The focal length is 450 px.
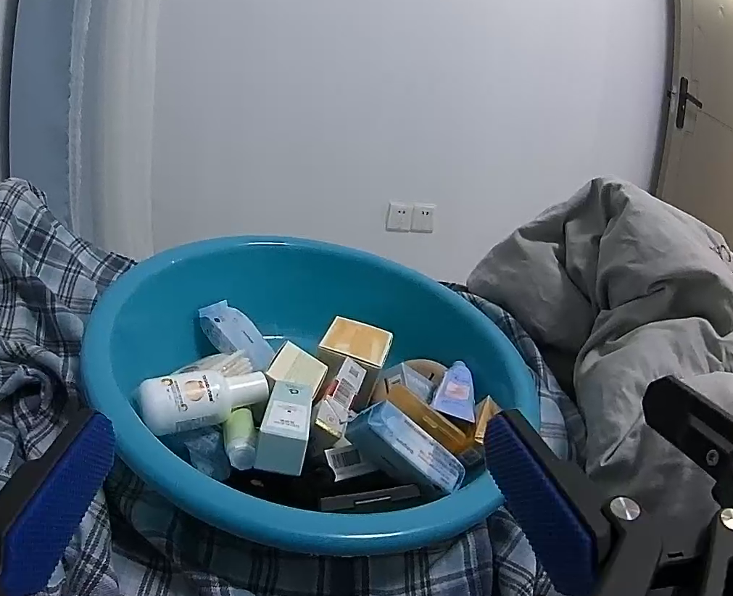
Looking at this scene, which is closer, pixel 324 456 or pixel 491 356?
pixel 324 456

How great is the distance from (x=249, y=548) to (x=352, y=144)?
49.19 inches

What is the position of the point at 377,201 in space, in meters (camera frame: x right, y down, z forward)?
(0.039, -0.311, 1.427)

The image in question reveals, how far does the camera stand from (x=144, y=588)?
0.198 m

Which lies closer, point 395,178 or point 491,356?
point 491,356

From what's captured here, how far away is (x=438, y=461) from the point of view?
0.870 feet

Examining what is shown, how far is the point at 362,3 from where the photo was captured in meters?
1.121

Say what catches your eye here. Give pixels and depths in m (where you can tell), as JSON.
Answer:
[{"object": "teal plastic basin", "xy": [156, 294], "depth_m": 0.350}, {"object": "light blue carton", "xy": [403, 443], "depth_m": 0.261}, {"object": "white bottle", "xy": [200, 392], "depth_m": 0.271}, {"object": "orange-topped box", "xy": [356, 345], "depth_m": 0.394}, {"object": "door", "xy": [700, 84]}]

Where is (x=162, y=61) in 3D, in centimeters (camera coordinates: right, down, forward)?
(-56.7, -68.7, 105.2)

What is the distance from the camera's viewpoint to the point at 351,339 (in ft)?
1.311

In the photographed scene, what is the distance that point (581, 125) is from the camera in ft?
4.860

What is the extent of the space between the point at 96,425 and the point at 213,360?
25.5 centimetres

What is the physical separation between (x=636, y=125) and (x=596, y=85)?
302 mm

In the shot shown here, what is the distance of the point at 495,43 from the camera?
1.268 m

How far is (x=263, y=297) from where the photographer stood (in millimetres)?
451

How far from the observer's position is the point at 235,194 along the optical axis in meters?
1.296

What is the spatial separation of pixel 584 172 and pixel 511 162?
1.198 feet
